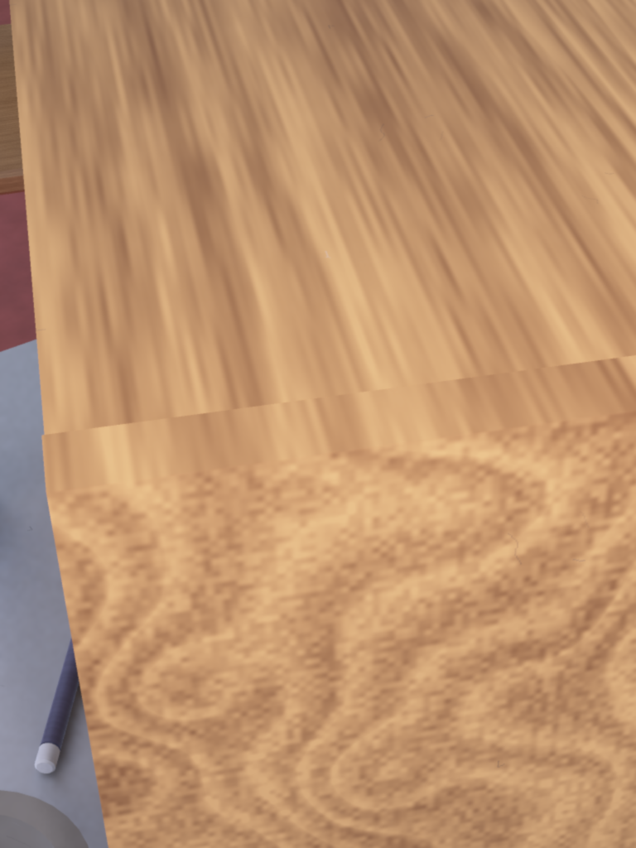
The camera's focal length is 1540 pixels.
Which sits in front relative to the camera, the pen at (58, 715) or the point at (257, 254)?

point at (257, 254)

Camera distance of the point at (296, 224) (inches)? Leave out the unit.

14.2

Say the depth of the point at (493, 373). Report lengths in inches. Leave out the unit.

12.3

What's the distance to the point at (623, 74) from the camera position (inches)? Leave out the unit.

16.5

